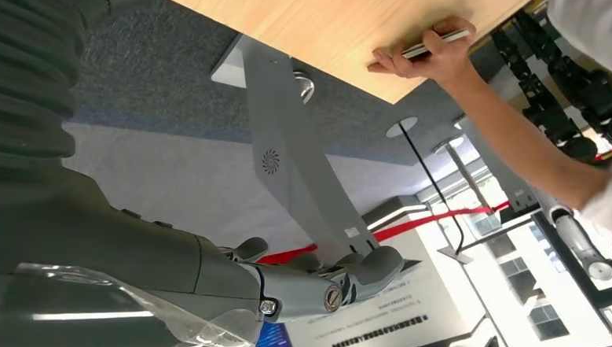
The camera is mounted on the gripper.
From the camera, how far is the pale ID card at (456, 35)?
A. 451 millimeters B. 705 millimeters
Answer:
A. 451 millimeters
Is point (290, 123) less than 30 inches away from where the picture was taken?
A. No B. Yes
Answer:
A. No
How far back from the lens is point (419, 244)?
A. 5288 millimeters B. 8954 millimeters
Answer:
A. 5288 millimeters
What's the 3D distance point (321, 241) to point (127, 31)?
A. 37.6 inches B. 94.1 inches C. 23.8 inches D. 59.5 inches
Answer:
A. 37.6 inches
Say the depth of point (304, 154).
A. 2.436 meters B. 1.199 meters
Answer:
B. 1.199 meters
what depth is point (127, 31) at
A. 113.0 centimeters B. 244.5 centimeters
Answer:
A. 113.0 centimeters
